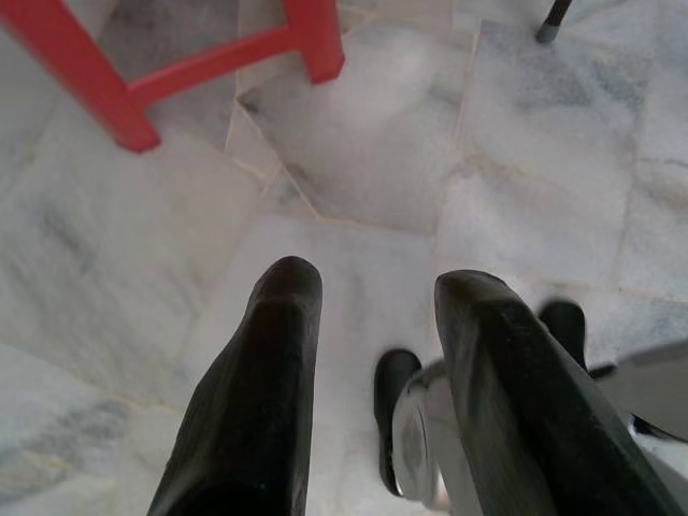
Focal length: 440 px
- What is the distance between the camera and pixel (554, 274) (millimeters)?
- The camera is separated from pixel (554, 274) by 634 millimeters.
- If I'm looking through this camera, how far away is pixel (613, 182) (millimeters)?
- The range from the camera to pixel (613, 182) is 651 millimeters.
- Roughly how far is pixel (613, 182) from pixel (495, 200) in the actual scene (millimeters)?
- The 3D distance between pixel (613, 182) and pixel (495, 200) comes to 184 millimeters.
